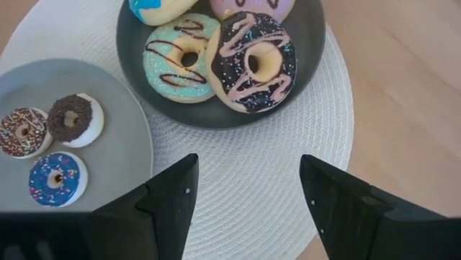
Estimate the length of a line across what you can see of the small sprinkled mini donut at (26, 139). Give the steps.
Actual size ≈ 4.7 cm
Edge pixels: (26, 107), (26, 157)
Size in the image = 157 − 107 = 50 px
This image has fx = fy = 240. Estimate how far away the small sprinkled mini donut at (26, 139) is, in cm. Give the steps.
Depth = focal length × actual size ÷ size in the image = 240 × 4.7 ÷ 50 = 22.6 cm
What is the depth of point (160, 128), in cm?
23.0
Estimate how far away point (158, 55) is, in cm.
20.7
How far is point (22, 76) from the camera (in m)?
0.228
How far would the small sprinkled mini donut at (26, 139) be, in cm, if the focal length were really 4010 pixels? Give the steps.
Depth = focal length × actual size ÷ size in the image = 4010 × 4.7 ÷ 50 = 376.9 cm
